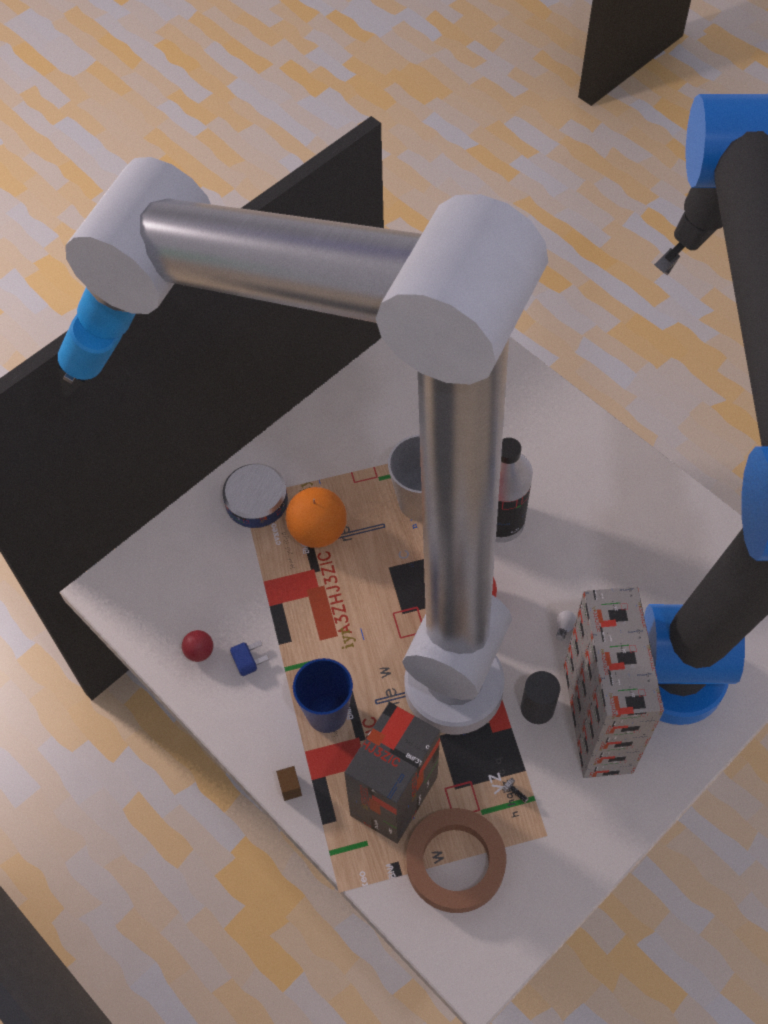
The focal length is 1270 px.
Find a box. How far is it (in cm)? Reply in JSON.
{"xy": [393, 772], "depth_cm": 136.3}
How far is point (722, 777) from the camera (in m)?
2.175
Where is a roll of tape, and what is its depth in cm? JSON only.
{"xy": [471, 827], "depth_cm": 147.3}
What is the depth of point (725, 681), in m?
1.465
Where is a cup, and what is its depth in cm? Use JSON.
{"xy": [323, 693], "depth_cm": 157.1}
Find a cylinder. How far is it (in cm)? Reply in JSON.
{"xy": [540, 697], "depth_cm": 150.4}
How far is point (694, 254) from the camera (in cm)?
274.6
